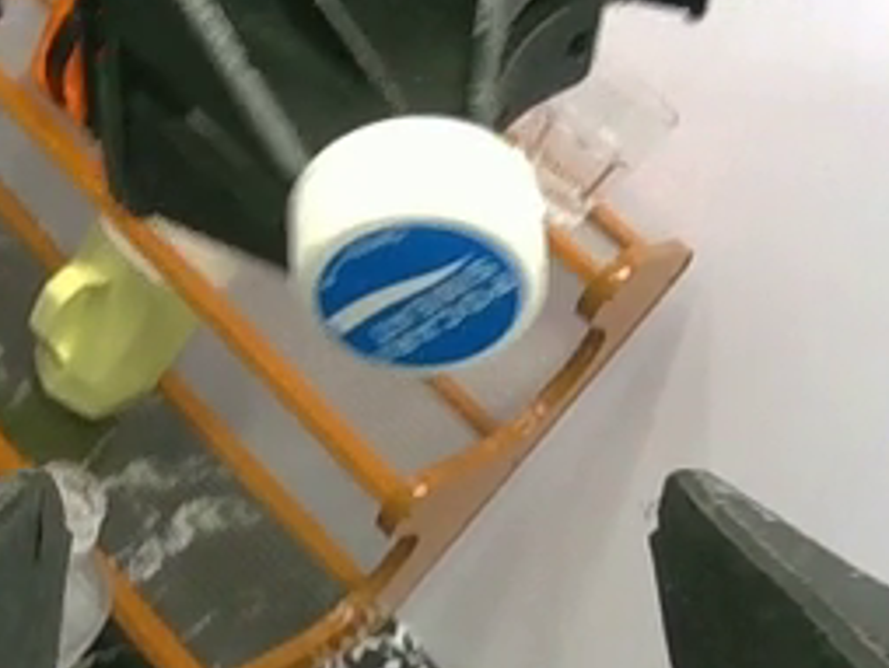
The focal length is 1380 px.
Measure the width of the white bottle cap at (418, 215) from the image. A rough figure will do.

3 cm.

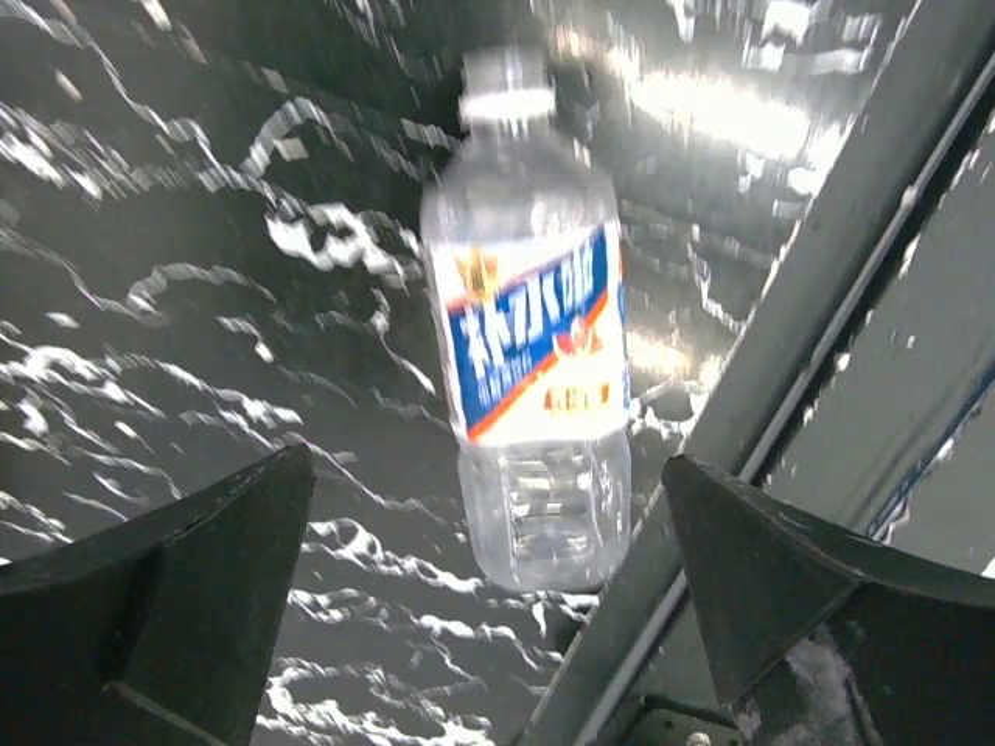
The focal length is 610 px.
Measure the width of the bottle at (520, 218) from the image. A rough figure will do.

6 cm.

